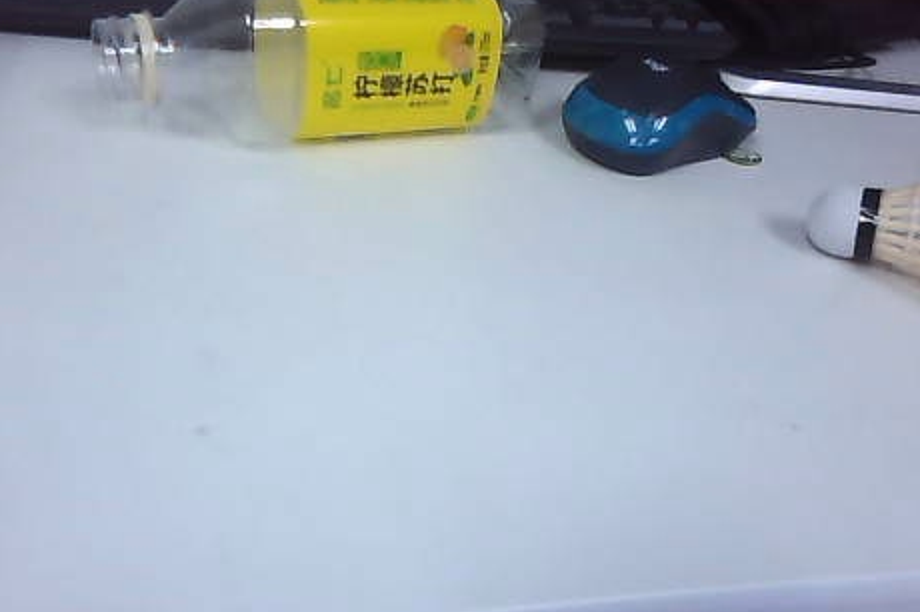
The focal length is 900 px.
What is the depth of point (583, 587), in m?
0.210
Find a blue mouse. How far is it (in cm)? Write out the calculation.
Location: (645, 115)
Edges: (567, 134), (730, 90)
Size in the image = √((730 − 567)² + (134 − 90)²) = 169 px
Physical size ≈ 7.3 cm
Depth = focal length × physical size / size in the image = 900 × 7.3 / 169 = 38.9 cm
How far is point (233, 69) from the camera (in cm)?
33.9
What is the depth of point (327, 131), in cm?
36.0
